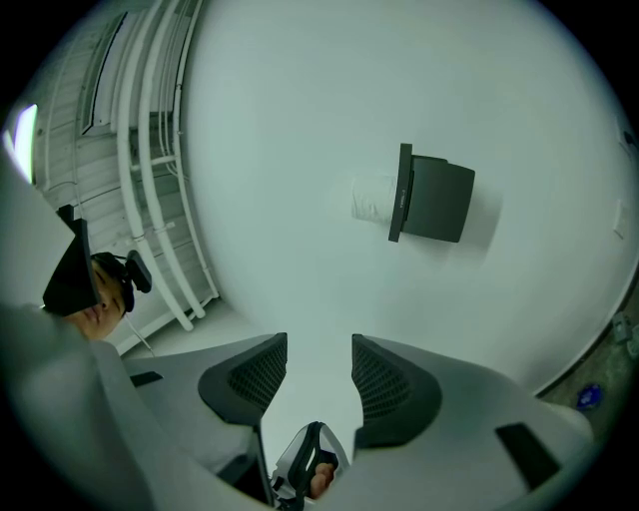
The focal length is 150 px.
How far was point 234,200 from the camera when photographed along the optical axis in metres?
0.654

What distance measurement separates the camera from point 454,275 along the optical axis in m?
0.301

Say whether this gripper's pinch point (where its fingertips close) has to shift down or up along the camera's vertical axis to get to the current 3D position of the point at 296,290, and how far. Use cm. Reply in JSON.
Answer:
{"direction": "down", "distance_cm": 10.4}

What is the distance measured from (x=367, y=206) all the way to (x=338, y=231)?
162mm

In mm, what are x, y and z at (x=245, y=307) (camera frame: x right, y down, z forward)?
(-614, 431, 1121)

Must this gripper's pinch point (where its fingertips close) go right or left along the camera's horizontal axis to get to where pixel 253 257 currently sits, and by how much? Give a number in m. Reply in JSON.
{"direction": "left", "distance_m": 0.342}

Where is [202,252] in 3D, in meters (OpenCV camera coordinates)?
(-1.045, -0.028, 1.136)

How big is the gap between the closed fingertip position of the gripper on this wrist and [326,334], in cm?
63.6

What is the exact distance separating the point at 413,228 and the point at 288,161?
41.1 cm

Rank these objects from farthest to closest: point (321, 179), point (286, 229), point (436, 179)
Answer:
point (286, 229), point (321, 179), point (436, 179)

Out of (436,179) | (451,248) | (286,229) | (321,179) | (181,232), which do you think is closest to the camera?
(436,179)

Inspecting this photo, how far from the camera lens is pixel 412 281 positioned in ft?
1.204

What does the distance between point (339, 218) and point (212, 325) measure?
58.45 inches

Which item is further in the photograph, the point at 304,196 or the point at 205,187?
the point at 205,187

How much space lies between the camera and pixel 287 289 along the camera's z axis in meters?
0.683

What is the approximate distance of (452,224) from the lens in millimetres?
205

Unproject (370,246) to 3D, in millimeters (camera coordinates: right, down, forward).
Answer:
(136, -25, 395)

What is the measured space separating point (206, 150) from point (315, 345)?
1.290 meters

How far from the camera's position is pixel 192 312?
3.582ft

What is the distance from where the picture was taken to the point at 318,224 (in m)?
0.457

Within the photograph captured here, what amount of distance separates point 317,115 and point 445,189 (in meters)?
0.374

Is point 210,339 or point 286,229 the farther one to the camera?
point 210,339

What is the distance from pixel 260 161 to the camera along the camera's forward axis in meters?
0.483

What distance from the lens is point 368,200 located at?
10.46 inches

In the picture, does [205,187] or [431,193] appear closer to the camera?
[431,193]

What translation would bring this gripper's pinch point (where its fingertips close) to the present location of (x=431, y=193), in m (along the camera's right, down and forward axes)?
(0.188, -0.154, 0.096)

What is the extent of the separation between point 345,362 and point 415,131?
92.4cm
